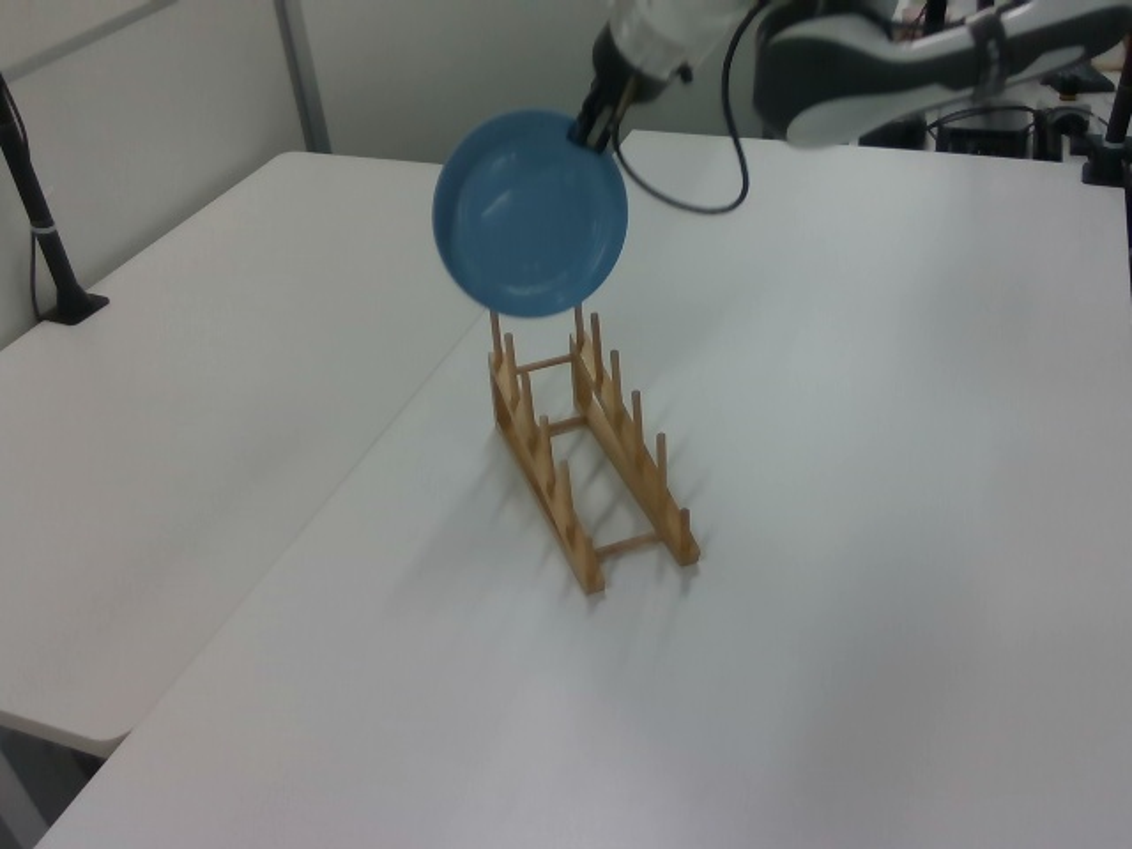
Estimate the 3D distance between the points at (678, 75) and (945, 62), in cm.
21.4
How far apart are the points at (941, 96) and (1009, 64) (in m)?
0.048
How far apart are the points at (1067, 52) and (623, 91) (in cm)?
34.0
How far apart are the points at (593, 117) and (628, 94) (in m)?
0.097
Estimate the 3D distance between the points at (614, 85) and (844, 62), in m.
0.221
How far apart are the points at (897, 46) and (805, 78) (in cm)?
6.9
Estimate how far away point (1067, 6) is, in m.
0.733
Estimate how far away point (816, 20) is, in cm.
76.6
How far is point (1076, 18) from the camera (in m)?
0.733
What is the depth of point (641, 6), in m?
0.821
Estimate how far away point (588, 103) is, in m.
0.975
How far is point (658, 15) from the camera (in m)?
0.813
